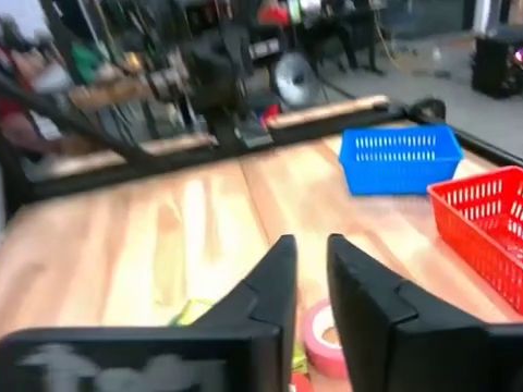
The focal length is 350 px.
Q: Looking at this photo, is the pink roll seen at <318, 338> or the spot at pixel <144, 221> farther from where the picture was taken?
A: That would be the spot at pixel <144, 221>.
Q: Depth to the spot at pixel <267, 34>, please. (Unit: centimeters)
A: It's roughly 44.9 cm from the lens.
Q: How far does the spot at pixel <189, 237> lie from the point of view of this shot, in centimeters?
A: Close to 46.5 cm.
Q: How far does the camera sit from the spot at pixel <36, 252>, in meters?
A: Estimated at 0.494 m.
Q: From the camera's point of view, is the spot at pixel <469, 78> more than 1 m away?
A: yes
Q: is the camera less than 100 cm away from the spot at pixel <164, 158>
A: yes
